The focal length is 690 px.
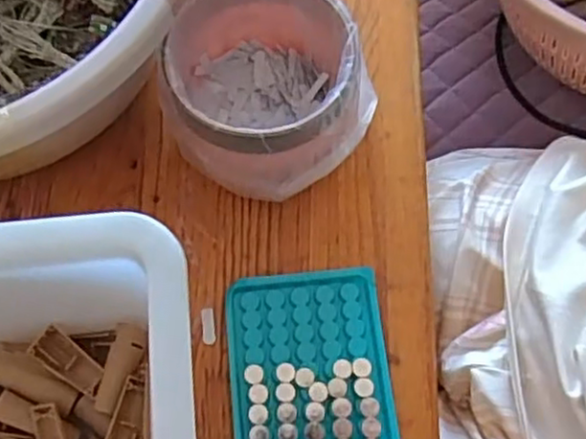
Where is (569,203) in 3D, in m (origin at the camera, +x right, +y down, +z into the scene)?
(0.173, -0.010, 0.440)

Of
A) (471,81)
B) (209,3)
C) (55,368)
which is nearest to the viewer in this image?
(55,368)

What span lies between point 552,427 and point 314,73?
0.266 m

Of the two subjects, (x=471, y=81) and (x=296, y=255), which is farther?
(x=471, y=81)

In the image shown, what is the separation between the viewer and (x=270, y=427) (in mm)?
407

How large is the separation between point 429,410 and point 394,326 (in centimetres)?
5.4

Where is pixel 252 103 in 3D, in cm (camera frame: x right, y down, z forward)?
(-2.8, -8.0, 47.6)

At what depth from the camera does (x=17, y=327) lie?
0.403 meters

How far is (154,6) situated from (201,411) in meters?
0.235

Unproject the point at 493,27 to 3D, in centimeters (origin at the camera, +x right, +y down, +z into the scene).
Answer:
(18.1, -17.3, 62.6)

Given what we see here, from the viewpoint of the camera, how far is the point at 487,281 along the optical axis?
0.464m

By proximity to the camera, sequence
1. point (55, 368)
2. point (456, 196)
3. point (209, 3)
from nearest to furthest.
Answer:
point (55, 368)
point (209, 3)
point (456, 196)

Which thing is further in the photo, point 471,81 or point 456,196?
point 471,81

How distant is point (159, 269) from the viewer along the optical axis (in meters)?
0.320

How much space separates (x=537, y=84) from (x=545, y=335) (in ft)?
0.848

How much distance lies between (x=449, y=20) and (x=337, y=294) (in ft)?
1.068

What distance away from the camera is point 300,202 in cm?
46.2

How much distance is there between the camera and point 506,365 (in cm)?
43.3

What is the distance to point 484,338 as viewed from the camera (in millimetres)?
456

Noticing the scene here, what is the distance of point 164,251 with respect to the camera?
32.3cm

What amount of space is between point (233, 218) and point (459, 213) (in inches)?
6.17

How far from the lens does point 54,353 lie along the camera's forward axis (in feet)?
1.285
